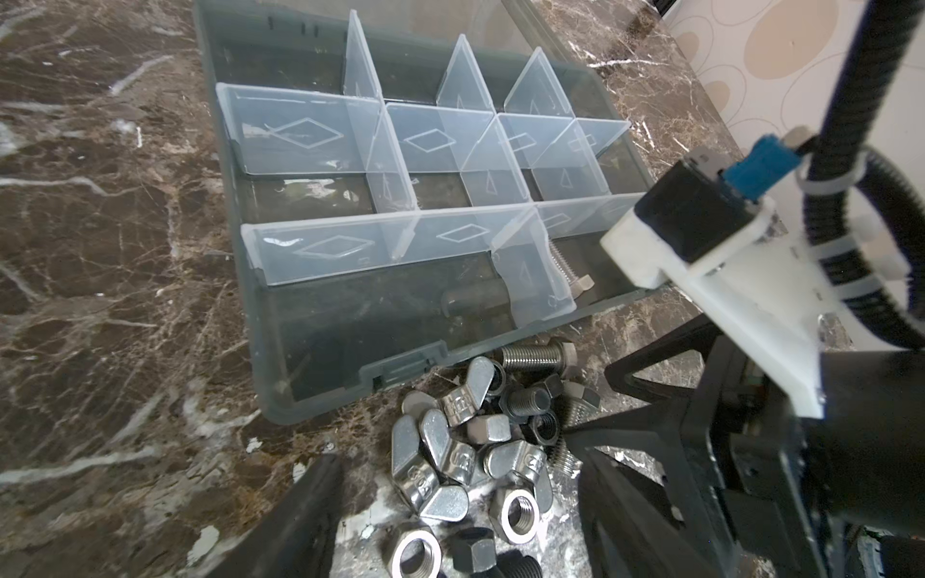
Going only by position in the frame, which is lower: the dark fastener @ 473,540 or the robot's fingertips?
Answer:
the dark fastener @ 473,540
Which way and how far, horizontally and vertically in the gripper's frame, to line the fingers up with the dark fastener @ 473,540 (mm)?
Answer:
8 to the right and 80 down
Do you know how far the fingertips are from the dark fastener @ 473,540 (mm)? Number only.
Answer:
84
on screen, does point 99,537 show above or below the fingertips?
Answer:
below
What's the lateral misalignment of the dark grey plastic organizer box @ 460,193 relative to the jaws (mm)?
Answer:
5 to the right
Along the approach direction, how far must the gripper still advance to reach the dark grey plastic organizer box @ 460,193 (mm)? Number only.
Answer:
187
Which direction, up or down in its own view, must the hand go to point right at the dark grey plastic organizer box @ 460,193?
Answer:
up
